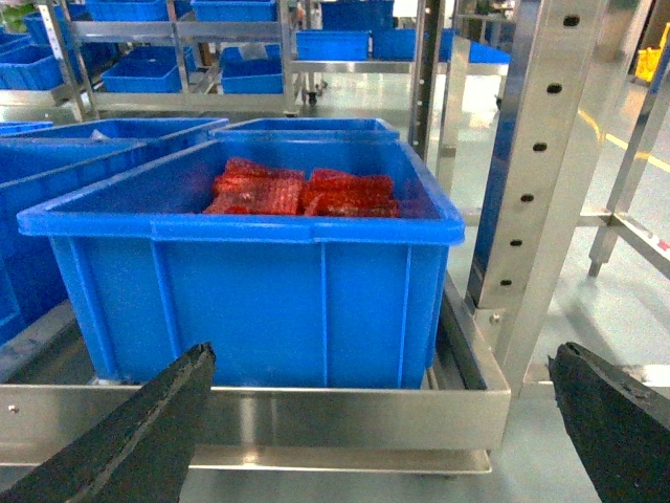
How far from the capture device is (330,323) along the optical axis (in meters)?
0.349

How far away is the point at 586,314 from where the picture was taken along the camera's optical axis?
105.9cm

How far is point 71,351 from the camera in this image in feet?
1.474

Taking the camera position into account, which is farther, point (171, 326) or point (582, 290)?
point (582, 290)

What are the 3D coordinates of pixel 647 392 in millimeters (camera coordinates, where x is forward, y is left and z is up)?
(83, -60, -26)

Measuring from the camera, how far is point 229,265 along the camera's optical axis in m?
0.329

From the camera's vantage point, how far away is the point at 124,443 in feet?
0.217

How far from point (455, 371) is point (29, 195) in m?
0.499

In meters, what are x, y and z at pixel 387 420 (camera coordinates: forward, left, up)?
(0.362, -0.039, -0.140)

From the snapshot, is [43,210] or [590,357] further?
[43,210]

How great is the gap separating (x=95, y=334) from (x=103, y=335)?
1.0 cm

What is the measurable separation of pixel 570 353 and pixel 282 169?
2.343 feet

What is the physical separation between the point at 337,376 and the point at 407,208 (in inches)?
10.50

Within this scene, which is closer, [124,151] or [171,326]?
[171,326]

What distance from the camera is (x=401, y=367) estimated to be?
366mm

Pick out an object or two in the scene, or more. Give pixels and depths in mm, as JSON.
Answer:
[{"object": "rail", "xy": [345, 415], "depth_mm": 361}]

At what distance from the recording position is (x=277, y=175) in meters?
0.718

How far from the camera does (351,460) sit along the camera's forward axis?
1.276 ft
